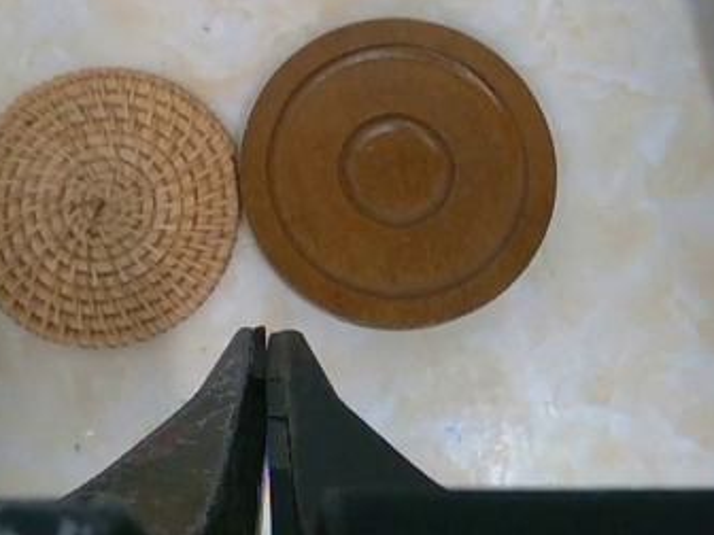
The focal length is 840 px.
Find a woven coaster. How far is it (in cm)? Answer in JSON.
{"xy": [105, 183], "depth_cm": 29.1}
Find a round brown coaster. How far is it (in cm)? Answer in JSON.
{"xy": [398, 166], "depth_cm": 29.2}
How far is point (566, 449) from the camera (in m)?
0.285
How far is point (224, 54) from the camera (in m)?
0.304
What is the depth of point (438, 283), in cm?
28.3
